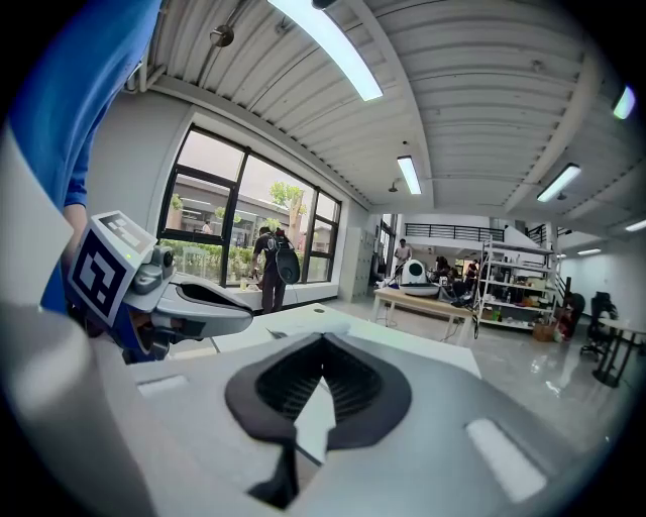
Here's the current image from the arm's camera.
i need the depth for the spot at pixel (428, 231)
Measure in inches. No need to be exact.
Roughly 147 inches.

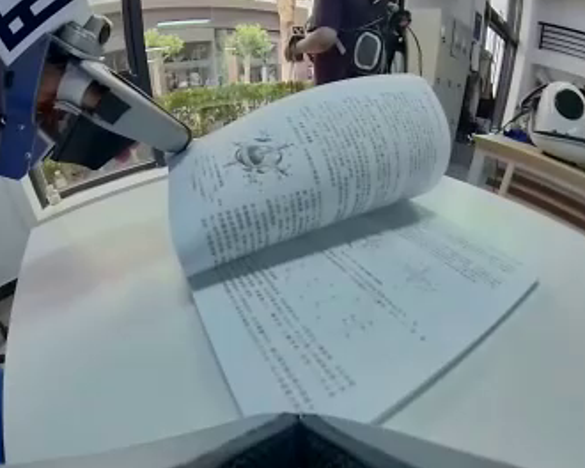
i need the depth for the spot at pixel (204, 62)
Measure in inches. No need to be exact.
Roughly 83 inches.

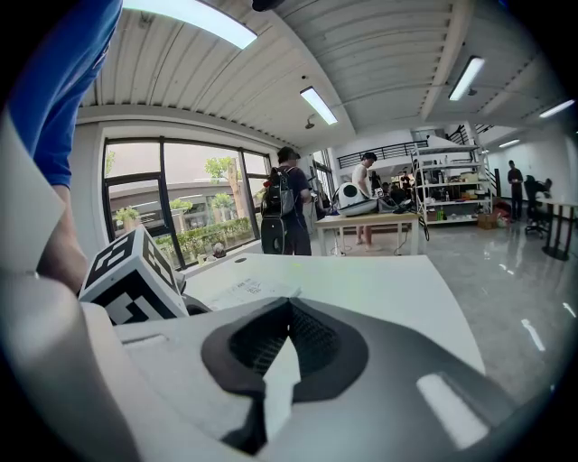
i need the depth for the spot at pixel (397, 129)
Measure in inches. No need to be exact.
Roughly 95 inches.

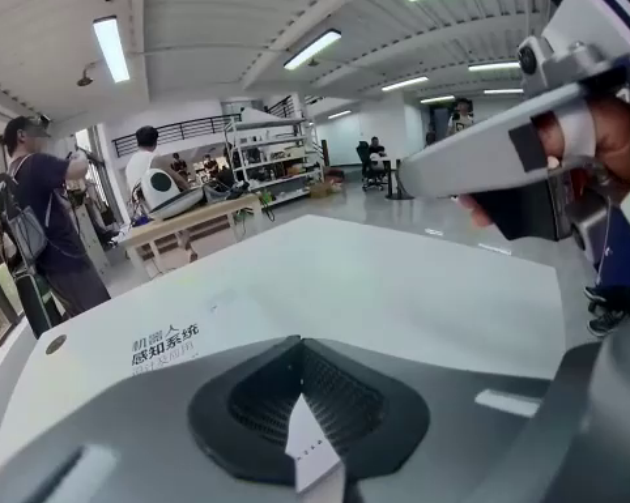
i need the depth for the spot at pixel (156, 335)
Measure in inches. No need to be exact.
Roughly 8 inches.

